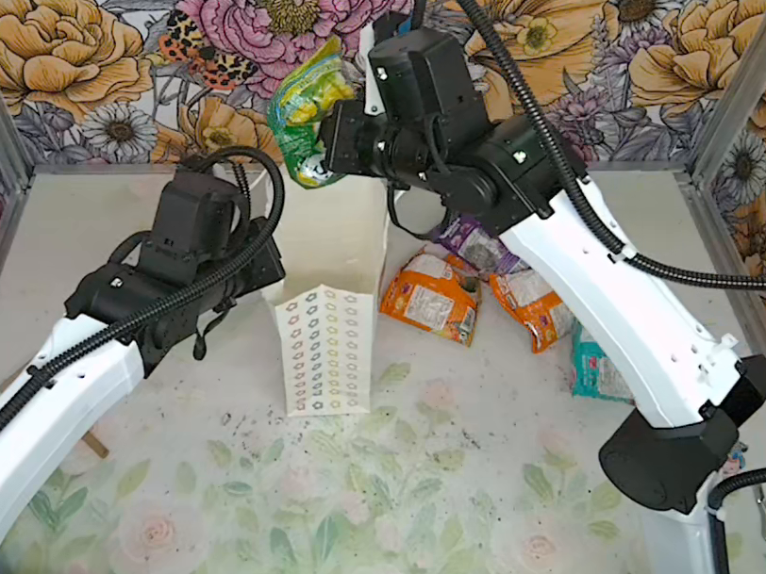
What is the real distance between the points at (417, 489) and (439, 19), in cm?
65.8
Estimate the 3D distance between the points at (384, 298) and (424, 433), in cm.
20.0
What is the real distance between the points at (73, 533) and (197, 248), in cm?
47.0
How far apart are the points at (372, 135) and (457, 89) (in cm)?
11.4
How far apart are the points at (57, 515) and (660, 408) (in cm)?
70.6
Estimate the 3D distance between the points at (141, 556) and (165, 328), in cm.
43.1
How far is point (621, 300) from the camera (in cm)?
49.1
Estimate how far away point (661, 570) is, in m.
0.62
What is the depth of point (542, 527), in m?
0.86
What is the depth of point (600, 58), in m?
1.11
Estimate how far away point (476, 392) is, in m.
0.98
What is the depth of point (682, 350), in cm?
48.8
